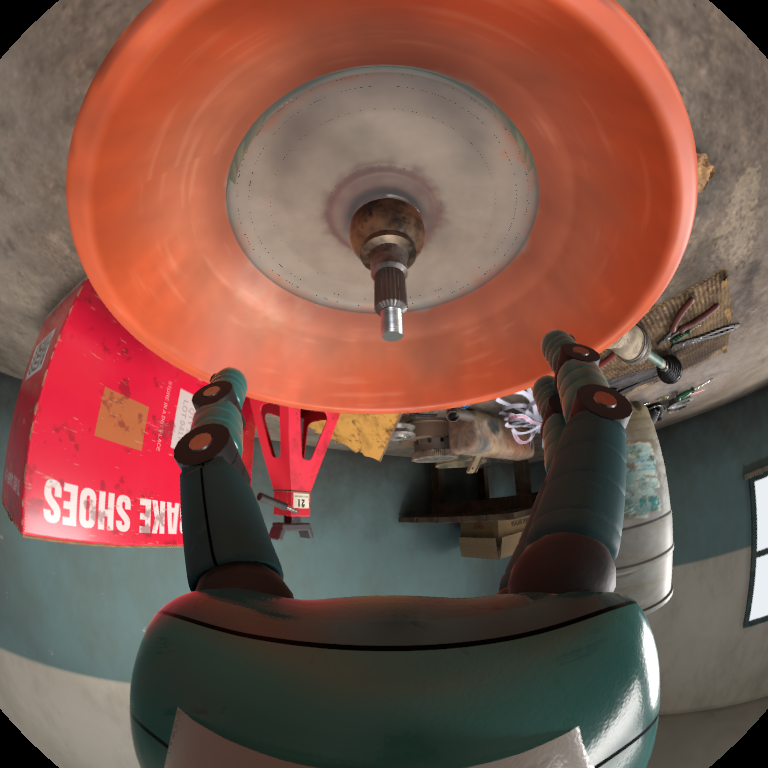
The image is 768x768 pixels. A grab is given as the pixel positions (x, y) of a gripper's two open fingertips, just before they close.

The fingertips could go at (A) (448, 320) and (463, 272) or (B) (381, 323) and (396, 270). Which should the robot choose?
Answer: B

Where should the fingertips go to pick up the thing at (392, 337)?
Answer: [[348, 288], [430, 313]]

